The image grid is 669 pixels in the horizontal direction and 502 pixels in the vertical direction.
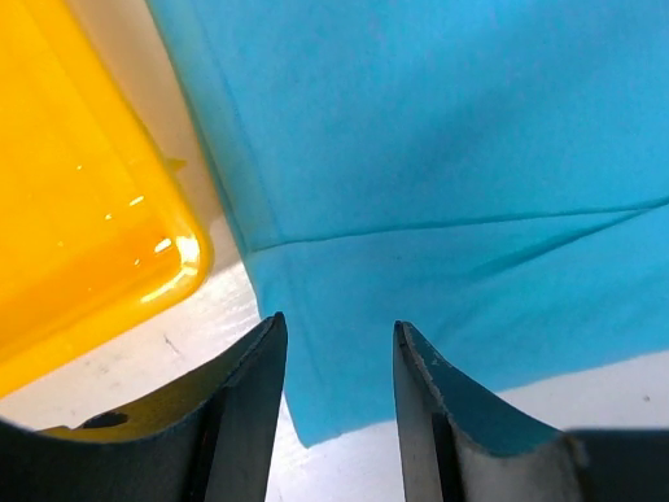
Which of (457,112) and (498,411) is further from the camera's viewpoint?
(457,112)

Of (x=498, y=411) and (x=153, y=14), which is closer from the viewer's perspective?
(x=498, y=411)

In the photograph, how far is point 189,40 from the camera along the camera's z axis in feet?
0.770

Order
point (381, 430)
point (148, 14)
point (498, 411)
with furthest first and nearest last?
point (381, 430), point (148, 14), point (498, 411)

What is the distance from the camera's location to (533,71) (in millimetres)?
234

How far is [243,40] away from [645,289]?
227 millimetres

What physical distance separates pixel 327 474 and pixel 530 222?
0.167m

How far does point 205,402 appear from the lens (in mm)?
84

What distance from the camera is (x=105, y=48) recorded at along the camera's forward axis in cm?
23.5

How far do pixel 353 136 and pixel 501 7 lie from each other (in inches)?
3.49

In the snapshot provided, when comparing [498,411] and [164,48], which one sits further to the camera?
[164,48]

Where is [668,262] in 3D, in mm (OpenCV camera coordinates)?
(166, 6, 242)

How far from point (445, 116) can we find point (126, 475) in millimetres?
219

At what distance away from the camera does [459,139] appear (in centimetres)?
23.9

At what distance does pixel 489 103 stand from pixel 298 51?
0.091 m

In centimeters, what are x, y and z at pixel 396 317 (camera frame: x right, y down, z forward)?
(3.1, 3.3, 25.0)

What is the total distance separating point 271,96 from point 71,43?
0.083 metres

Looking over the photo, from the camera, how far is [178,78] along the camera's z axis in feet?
0.779

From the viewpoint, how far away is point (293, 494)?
0.873 ft

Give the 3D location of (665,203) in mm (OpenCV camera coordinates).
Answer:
(166, -24, 245)

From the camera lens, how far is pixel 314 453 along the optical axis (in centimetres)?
26.3

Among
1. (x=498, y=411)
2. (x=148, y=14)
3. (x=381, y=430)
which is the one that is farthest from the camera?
(x=381, y=430)

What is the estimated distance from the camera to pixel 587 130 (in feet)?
0.780
